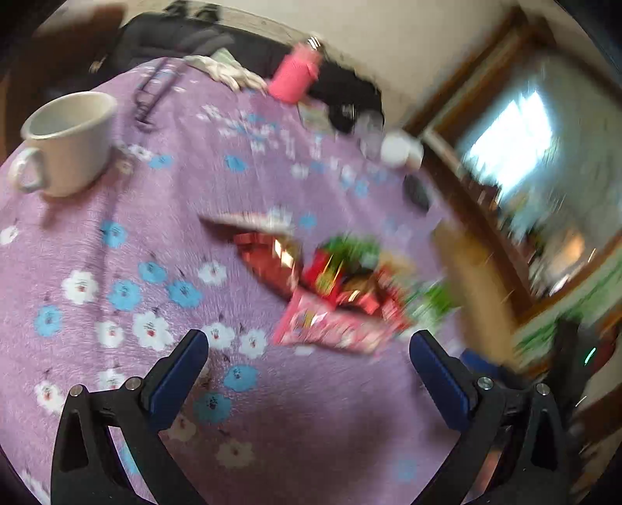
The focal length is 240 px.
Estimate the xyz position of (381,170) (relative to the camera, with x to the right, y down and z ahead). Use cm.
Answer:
(15.6, -19.6, 47.5)

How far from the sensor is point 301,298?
0.158m

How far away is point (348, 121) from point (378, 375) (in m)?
0.525

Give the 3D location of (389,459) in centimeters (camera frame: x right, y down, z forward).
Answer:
(6.7, 16.5, 13.9)

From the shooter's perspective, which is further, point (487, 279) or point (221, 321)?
point (487, 279)

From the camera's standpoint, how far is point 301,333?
0.159 meters

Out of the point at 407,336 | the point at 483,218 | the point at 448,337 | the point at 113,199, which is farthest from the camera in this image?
the point at 483,218

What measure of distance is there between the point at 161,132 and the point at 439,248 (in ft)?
1.513

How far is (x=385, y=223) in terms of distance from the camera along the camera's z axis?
0.340 metres

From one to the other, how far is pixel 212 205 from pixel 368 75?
1779 mm

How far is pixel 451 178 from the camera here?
43.49 inches

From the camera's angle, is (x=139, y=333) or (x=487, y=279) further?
(x=487, y=279)

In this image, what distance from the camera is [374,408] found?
0.540ft

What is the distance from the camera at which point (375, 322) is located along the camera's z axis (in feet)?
0.604

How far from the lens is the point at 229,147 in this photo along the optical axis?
257 millimetres

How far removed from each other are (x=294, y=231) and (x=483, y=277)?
1.593 feet

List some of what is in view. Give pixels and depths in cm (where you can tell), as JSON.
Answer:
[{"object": "pink packet", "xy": [331, 330], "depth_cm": 16.2}, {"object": "white mug", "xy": [70, 140]}]

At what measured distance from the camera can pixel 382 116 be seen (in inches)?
55.70
